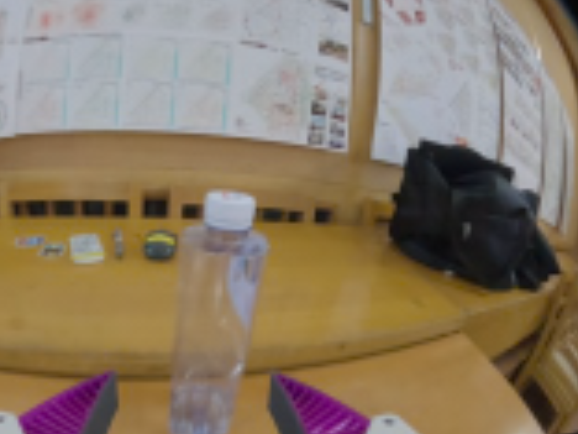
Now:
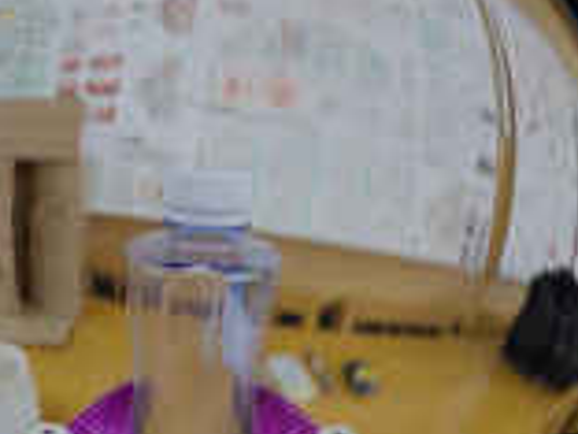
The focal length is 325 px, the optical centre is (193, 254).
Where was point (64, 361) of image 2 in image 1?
out of view
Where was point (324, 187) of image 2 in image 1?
[129, 83]
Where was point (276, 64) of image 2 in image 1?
out of view
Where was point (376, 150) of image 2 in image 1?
[182, 42]
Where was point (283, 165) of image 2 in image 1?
[89, 71]
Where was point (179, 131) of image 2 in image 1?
[5, 64]
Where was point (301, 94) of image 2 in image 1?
[105, 10]
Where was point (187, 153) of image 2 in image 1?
[10, 80]
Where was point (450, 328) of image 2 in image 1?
[313, 213]
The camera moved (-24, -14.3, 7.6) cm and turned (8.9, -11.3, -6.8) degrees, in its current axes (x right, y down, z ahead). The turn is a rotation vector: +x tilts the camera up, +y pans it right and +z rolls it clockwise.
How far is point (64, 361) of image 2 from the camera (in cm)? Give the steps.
Match in image 1: out of view, so can't triangulate
Estimated depth ≈ 46.5 cm
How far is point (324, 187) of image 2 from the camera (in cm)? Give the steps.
Match in image 1: (129, 83)
Lens distortion: too large to triangulate
Estimated depth ≈ 62.7 cm
